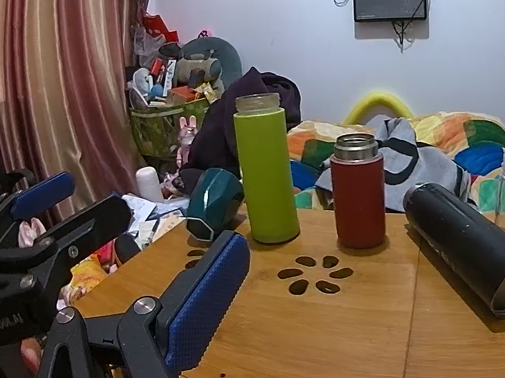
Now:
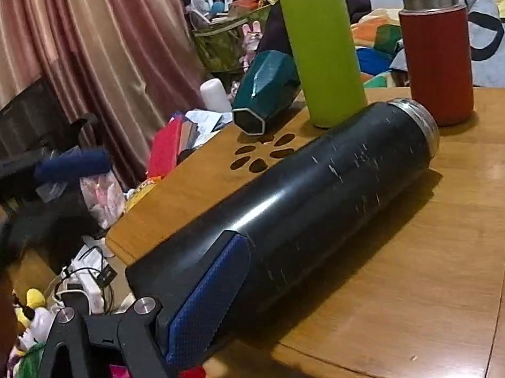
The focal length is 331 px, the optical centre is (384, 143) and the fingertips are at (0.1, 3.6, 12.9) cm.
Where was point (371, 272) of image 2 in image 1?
[313, 355]
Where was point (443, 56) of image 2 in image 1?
[363, 198]
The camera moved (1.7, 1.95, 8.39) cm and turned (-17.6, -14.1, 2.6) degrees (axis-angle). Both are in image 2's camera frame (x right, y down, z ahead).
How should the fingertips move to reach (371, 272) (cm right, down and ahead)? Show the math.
In image 1: (313, 355)
Lens distortion: too large to triangulate
Estimated depth: about 17.9 cm
Right of the camera: about -0.8 cm
Down from the camera: about 7.4 cm
From the fingertips = (right, down, depth) - fingertips = (-0.8, 7.4, 17.9) - (0.1, 3.6, 12.9) = (-0.9, 3.8, 5.0) cm
Would closing now pinch that exact spot? no
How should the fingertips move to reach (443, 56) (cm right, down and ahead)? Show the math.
In image 1: (363, 198)
Lens distortion: too large to triangulate
Estimated depth: about 27.2 cm
Right of the camera: about 5.0 cm
Down from the camera: about -7.3 cm
From the fingertips = (right, down, depth) - fingertips = (5.0, -7.3, 27.2) - (0.1, 3.6, 12.9) = (4.9, -10.9, 14.3) cm
Would closing now pinch that exact spot? no
